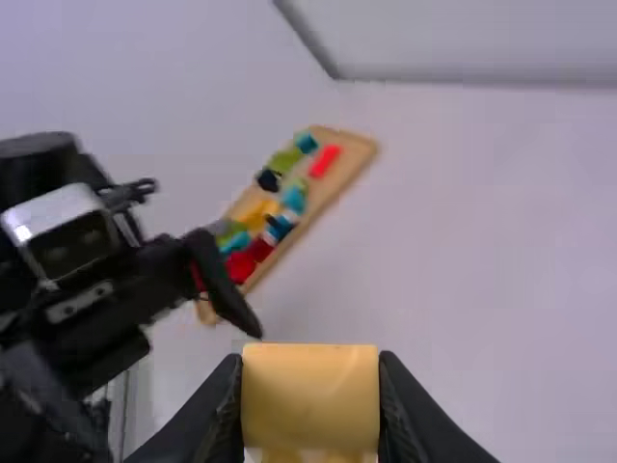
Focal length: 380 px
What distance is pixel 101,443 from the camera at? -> 17.9cm
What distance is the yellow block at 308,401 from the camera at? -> 8.3cm
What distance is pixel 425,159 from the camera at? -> 47.2cm
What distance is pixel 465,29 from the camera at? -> 47.2cm
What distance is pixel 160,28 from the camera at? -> 71.7cm
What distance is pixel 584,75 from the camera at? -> 39.0cm
